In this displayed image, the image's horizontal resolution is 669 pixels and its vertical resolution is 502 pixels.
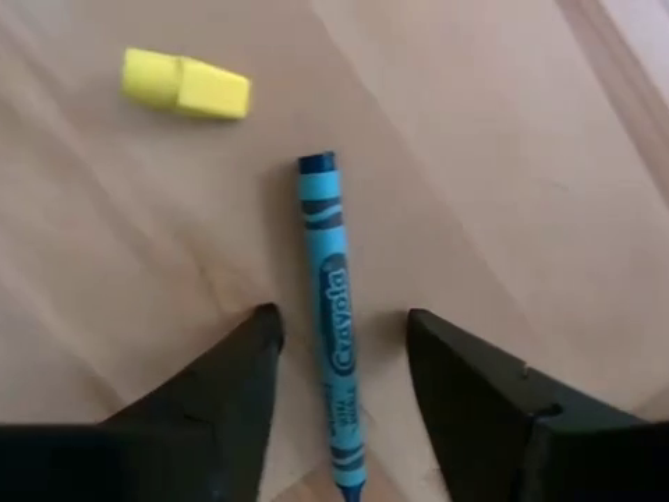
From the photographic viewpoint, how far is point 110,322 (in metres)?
0.089

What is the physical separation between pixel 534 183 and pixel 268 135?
0.178 ft

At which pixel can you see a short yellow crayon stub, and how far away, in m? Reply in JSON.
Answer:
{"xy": [187, 84], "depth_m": 0.074}

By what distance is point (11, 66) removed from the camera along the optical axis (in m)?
0.075

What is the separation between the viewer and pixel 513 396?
0.066 meters

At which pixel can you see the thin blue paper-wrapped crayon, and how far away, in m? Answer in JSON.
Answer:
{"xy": [329, 301], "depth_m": 0.089}

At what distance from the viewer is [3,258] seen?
0.271 feet

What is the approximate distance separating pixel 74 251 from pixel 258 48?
0.052 meters

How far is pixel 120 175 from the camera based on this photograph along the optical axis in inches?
3.23

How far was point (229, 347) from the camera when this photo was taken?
3.13 inches

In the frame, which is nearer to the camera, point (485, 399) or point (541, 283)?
point (485, 399)

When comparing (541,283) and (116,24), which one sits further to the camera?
(541,283)

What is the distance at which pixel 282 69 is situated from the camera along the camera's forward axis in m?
0.081

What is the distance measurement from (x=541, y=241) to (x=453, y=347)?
33mm

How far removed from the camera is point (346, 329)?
9.1 centimetres

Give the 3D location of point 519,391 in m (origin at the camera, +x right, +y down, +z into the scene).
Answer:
(0.027, 0.021, 0.068)

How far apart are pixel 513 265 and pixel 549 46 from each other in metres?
0.043

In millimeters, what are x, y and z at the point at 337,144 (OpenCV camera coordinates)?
(0, -20, 86)
